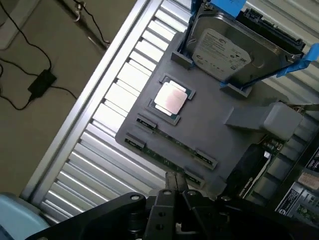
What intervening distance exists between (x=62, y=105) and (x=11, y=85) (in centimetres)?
33.7

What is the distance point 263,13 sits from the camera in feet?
1.057

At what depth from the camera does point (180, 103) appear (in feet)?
1.002

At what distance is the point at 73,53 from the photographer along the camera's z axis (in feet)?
3.839

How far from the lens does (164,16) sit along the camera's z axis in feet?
1.062

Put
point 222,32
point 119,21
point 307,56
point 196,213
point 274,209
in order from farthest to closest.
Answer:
point 119,21 → point 274,209 → point 222,32 → point 307,56 → point 196,213

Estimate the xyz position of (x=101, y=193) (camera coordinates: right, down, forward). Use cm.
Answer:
(-9.9, 12.2, 33.6)

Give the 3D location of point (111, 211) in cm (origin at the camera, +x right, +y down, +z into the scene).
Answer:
(-2.2, 4.1, 9.0)

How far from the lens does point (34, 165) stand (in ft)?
3.978

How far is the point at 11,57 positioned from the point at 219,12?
1.427m

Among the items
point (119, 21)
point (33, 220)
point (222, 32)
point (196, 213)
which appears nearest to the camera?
point (196, 213)

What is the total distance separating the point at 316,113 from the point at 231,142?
0.507 ft

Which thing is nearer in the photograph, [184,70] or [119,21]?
[184,70]

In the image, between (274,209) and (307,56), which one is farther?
(274,209)

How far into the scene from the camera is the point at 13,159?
1.214 meters

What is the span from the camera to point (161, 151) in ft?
1.060

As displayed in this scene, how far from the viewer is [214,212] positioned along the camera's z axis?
87 mm

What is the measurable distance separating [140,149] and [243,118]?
0.506ft

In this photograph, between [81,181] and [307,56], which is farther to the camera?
[81,181]

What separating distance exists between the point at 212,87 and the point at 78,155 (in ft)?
0.824

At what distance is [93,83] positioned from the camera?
0.327 m

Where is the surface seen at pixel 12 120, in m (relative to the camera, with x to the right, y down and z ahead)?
(-0.909, -0.013, 1.201)

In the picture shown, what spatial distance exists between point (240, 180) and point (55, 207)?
1.008 ft
